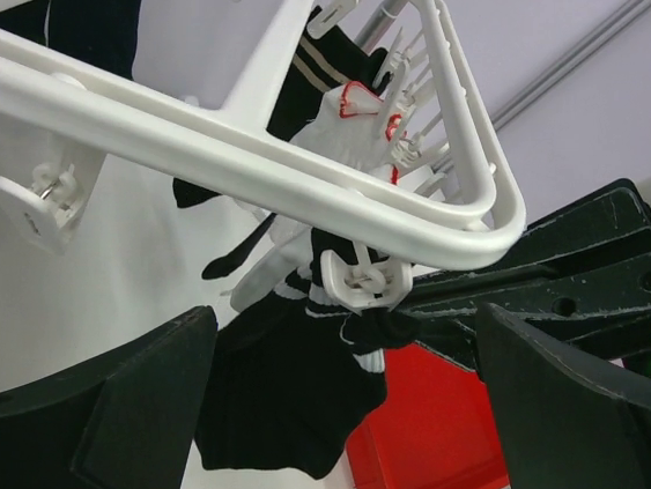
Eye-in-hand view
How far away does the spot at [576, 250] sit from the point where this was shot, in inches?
7.2 in
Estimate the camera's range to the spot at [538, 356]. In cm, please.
9.8 cm
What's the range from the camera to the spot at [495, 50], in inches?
33.9 in
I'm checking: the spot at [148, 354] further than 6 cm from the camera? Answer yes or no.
yes
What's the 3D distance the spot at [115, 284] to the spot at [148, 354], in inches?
18.5 in
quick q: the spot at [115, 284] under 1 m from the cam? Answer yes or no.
yes
